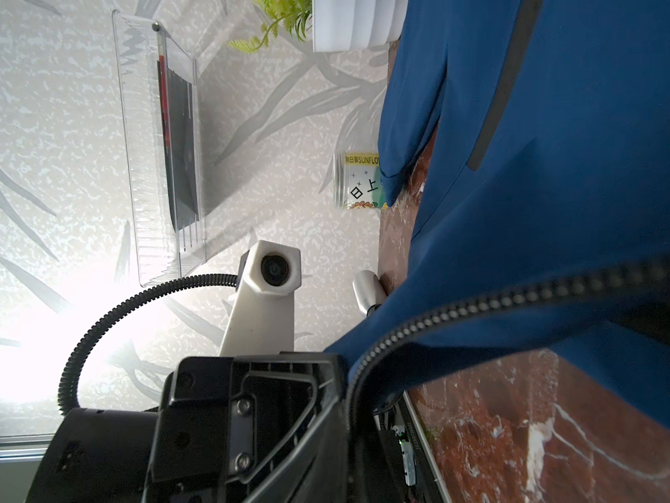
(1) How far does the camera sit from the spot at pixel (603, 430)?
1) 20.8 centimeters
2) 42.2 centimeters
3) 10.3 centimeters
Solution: 3) 10.3 centimeters
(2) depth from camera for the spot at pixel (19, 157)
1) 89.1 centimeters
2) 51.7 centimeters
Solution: 2) 51.7 centimeters
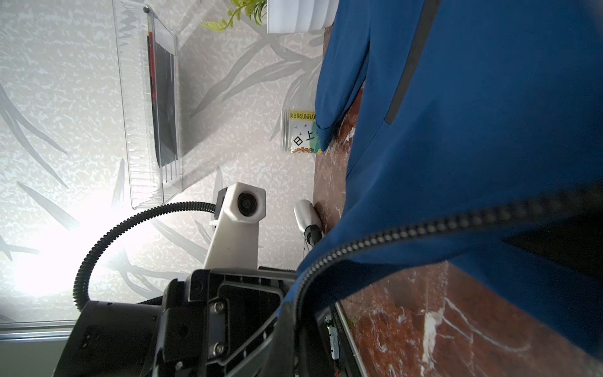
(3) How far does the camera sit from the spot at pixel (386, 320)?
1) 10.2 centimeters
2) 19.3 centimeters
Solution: 2) 19.3 centimeters
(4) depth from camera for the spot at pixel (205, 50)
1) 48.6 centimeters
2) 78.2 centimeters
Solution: 1) 48.6 centimeters
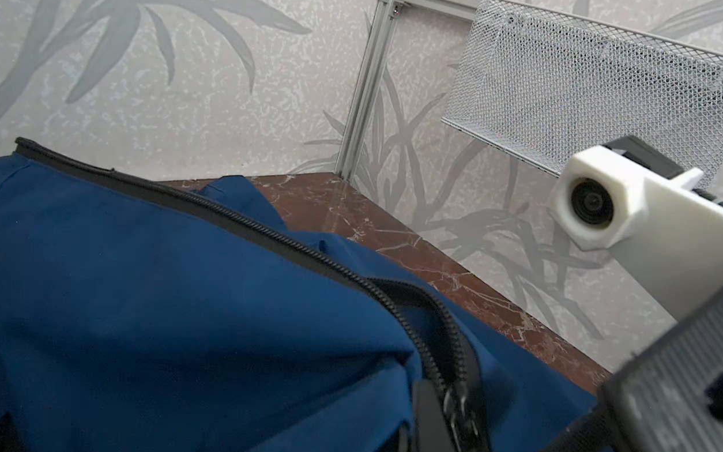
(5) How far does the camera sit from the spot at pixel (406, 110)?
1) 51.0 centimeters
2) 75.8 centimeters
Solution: 2) 75.8 centimeters
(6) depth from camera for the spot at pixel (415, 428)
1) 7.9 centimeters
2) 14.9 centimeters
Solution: 1) 7.9 centimeters
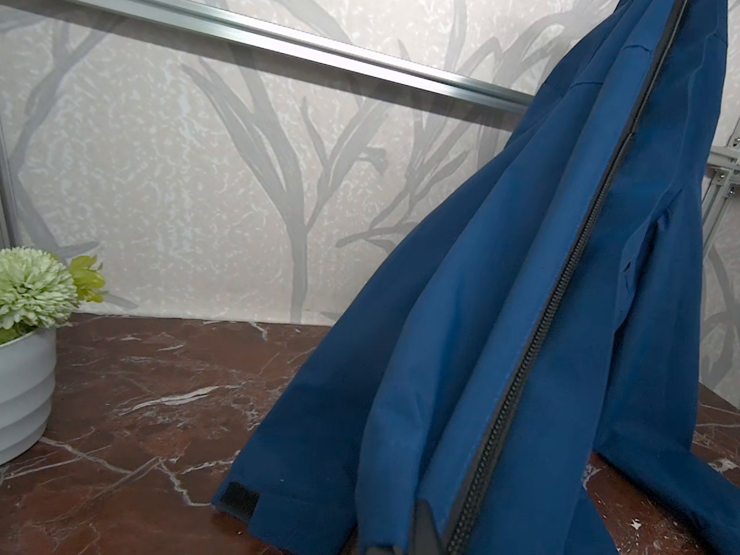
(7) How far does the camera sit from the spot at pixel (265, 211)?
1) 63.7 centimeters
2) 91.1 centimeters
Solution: 1) 63.7 centimeters
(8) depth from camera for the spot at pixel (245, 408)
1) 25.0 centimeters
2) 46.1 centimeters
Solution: 2) 46.1 centimeters
